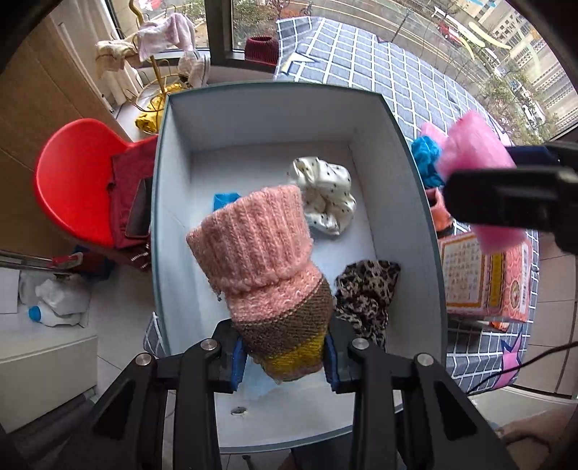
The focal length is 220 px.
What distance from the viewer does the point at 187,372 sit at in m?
0.061

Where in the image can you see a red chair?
(76, 177)

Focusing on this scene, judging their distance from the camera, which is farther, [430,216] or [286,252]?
[430,216]

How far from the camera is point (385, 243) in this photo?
8.61 inches

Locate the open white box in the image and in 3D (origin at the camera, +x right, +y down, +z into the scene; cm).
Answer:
[397, 231], at (11.1, -1.4, 19.5)

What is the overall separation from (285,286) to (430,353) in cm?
16.5

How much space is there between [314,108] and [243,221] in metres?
0.178

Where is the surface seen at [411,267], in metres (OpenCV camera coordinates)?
(0.117, 0.019, 0.179)

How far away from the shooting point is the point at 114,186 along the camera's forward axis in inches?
17.08

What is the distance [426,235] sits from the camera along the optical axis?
156 mm

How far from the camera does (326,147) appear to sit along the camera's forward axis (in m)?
0.255

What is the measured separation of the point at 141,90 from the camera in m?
0.795

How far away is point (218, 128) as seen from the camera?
7.89 inches

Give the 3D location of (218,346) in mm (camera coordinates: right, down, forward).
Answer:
(-25, 38, 77)

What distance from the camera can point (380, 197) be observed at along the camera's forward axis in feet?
0.706

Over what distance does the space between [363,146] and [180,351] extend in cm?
26.8

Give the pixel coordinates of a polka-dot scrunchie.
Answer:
[325,195]

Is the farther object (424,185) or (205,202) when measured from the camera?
(424,185)

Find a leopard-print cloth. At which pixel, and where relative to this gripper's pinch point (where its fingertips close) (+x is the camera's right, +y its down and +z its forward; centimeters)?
[365,293], offset (7.8, 1.0, 6.8)

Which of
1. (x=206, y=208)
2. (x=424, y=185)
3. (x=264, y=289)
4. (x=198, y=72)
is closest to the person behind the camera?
(x=264, y=289)

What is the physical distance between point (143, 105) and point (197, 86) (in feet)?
1.019
